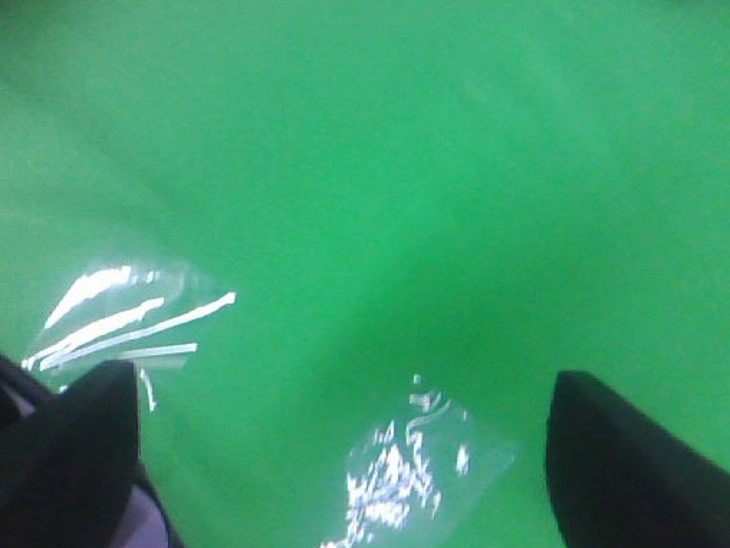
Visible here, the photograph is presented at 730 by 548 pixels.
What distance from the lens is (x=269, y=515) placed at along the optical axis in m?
0.327

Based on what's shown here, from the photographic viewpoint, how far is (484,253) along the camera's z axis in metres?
0.331

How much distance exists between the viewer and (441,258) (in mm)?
329

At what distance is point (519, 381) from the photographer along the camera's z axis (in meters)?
0.335

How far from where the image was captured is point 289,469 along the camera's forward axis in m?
0.327

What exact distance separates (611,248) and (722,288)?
0.056m

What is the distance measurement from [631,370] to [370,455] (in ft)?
0.417

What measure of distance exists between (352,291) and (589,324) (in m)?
0.111

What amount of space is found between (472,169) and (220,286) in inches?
4.96

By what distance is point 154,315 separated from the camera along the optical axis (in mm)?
318

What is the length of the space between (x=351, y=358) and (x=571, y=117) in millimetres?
151

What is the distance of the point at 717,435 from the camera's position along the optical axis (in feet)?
1.138

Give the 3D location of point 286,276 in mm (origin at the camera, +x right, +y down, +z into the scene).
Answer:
(-35, 1, 323)

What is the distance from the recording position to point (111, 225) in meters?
0.314

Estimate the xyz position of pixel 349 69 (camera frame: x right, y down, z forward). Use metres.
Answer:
(-0.007, -0.092, 0.320)

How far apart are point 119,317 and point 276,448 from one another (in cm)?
9.0

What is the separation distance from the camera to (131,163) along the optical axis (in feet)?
1.026

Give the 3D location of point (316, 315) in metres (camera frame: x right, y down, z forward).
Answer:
(-0.022, 0.019, 0.325)
